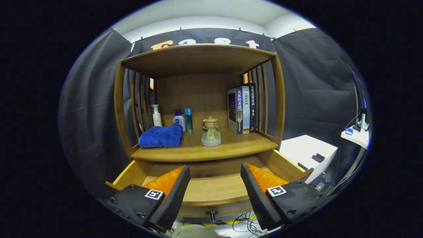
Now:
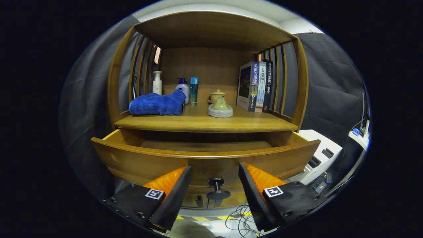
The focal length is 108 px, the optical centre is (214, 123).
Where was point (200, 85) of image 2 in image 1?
[194, 113]
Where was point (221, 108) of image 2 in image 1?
[211, 139]
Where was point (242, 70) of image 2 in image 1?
[229, 94]
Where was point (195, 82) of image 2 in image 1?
[189, 113]
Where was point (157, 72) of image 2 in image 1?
[155, 106]
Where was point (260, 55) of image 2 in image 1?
[245, 74]
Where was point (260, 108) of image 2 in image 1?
[247, 130]
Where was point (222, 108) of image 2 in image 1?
[211, 139]
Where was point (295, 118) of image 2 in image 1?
[276, 137]
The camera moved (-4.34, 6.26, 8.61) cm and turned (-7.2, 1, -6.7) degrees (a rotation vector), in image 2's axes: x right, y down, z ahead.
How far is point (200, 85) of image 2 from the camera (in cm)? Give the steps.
In image 1: (194, 113)
Lens distortion: too large to triangulate
Depth ≈ 53.3 cm
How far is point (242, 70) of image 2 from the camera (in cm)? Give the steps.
In image 1: (229, 94)
Lens distortion: too large to triangulate
Depth ≈ 47.6 cm
